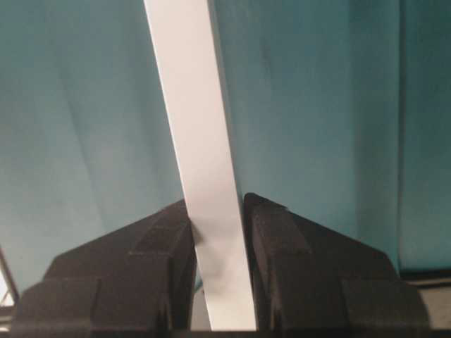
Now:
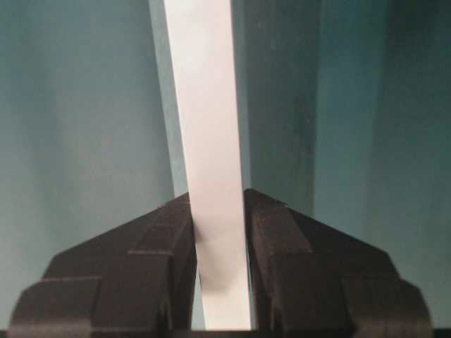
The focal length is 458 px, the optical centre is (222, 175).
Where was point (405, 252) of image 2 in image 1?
[329, 125]
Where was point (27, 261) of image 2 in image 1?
[133, 149]
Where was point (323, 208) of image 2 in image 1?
[283, 104]
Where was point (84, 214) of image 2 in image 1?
[162, 118]
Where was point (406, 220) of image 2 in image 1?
[327, 107]
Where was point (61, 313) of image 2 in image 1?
on the gripper
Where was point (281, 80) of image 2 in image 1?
[255, 38]
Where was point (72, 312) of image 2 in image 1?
on the gripper
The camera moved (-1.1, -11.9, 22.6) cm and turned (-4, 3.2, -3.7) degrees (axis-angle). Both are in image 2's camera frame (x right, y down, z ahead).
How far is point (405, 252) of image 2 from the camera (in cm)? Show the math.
Match in image 1: (329, 125)
Lens distortion: small
Without the rotation = (329, 125) rotated by (4, -3.2, 3.7) degrees = (307, 99)
Disparity in y = 99 - 252 = -153 px
Pixels from centre = 99 - 175 = -76 px
Depth = (focal length · move down - pixels from centre · move ahead) / disparity = (458 · (-11.9) - (-76) · 22.6) / (-153) = (-5450.2 - (-1717.6)) / (-153) = -3732.6 / (-153) = 24.4 cm
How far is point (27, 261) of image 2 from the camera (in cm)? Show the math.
Match in image 1: (133, 149)
Lens distortion: small
Without the rotation = (133, 149) rotated by (4, -3.2, 3.7) degrees = (108, 110)
Disparity in y = 110 - 261 = -151 px
Pixels from centre = 110 - 175 = -65 px
Depth = (focal length · move down - pixels from centre · move ahead) / disparity = (458 · (-11.9) - (-65) · 22.6) / (-151) = (-5450.2 - (-1469)) / (-151) = -3981.2 / (-151) = 26.4 cm
